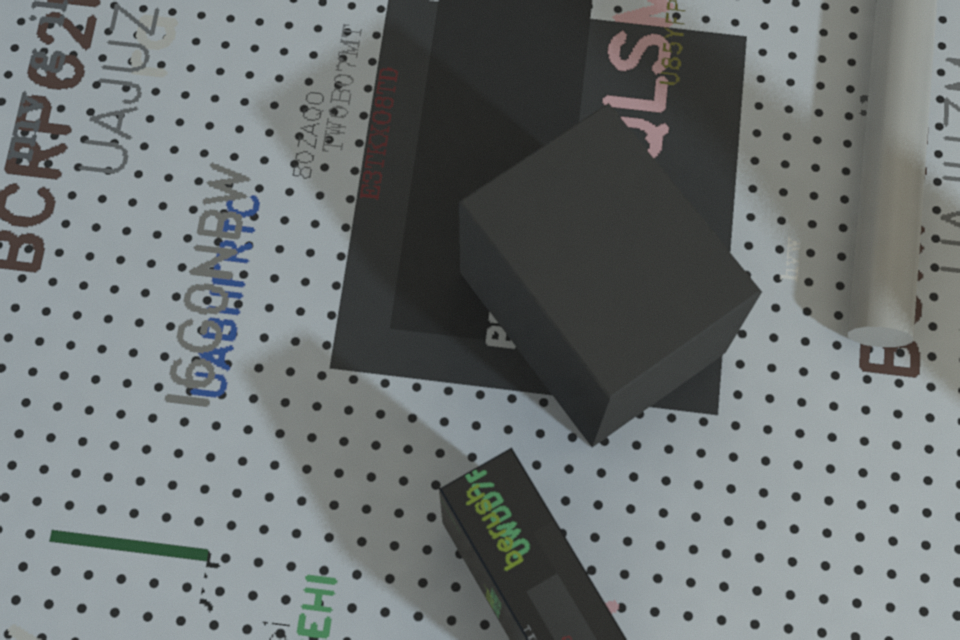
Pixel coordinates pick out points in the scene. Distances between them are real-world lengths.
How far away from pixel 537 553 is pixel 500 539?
0.043 feet

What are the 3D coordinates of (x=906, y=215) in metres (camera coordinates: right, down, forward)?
(0.167, -0.041, 0.572)

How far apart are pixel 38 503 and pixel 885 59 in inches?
14.94

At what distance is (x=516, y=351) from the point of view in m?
0.581

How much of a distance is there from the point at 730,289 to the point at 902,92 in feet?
0.463

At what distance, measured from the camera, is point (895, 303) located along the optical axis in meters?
0.561

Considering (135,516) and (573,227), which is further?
(135,516)

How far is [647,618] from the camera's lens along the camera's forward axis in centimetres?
55.0

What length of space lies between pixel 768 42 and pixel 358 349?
218 millimetres

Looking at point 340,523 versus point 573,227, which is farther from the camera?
point 340,523

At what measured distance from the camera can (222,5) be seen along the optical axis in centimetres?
62.6

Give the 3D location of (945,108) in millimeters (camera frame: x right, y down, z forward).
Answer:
(195, -89, 613)

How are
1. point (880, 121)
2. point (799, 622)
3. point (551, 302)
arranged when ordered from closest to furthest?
point (551, 302) < point (799, 622) < point (880, 121)

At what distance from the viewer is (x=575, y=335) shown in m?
0.501

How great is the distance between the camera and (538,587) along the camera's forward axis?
482 millimetres

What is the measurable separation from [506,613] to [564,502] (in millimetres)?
76

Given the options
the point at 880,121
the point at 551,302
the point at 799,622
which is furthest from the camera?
the point at 880,121

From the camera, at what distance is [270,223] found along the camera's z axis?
596 millimetres

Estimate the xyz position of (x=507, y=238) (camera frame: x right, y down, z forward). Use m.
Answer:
(0.010, -0.028, 0.512)

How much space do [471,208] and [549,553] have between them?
0.123 meters

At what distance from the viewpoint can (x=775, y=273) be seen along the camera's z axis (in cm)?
59.1

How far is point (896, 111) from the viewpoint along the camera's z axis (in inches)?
23.04

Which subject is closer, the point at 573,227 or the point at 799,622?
the point at 573,227
